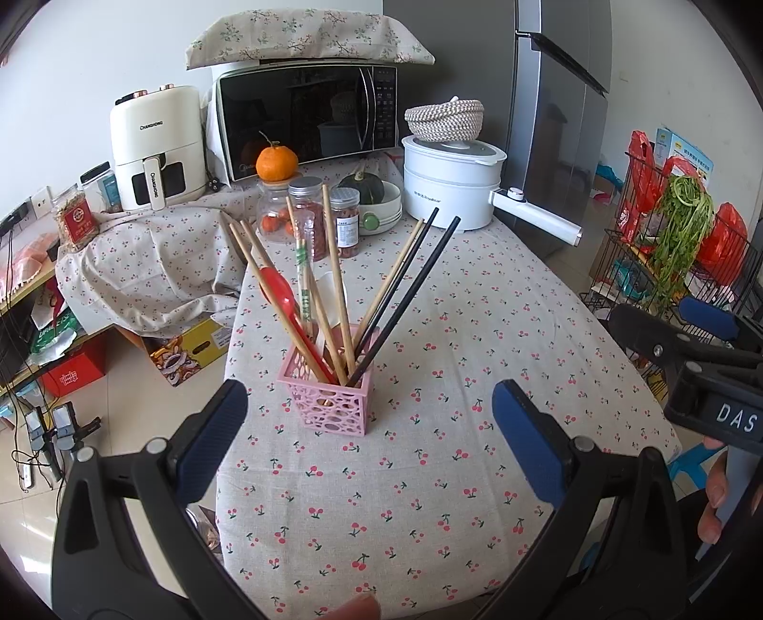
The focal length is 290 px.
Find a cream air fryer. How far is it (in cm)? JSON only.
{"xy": [157, 145], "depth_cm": 44.1}
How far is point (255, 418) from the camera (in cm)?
30.1
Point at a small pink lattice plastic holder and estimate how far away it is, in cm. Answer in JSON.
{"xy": [327, 408], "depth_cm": 25.7}
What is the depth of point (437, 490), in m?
0.239
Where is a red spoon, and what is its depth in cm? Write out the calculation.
Location: (284, 295)
Endpoints: (269, 267), (319, 365)
Span in the image = sqrt((319 - 269)**2 + (365 - 267)**2) = 110 px
Physical span ~ 10.1 cm
Depth = focal length * physical span / span in the image = 290 * 10.1 / 110 = 26.6 cm
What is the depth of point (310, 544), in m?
0.193
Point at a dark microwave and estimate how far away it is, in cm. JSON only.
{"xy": [322, 108], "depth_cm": 57.0}
